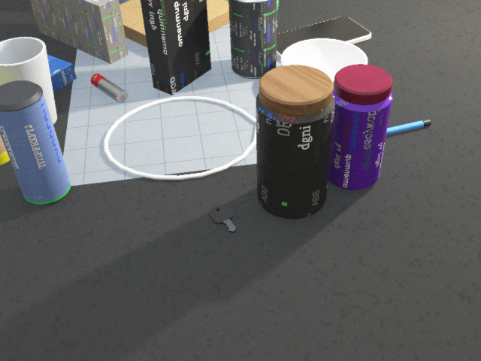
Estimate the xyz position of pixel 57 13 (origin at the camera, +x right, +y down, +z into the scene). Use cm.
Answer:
(-28.5, -25.9, 89.2)

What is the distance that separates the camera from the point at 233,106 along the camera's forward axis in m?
0.769

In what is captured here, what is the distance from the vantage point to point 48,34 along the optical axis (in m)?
0.945

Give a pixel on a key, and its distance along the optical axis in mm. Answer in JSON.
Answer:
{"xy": [222, 216], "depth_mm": 614}

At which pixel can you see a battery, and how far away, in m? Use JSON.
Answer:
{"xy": [109, 88], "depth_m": 0.791}

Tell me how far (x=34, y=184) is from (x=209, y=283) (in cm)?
22.3

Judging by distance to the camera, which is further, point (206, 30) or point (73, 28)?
point (73, 28)

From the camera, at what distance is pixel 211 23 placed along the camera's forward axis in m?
0.931

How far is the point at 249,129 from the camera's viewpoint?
2.416 ft

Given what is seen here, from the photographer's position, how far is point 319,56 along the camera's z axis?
0.841 m

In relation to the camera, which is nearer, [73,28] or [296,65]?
[296,65]

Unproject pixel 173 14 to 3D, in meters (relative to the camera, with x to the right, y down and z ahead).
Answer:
(-0.086, -0.214, 0.739)

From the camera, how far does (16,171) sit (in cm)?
61.3

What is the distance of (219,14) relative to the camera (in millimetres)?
938

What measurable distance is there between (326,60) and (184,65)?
209 mm

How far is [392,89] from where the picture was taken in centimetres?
79.8

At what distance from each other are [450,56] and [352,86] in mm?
368

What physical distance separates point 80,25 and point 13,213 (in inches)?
14.13
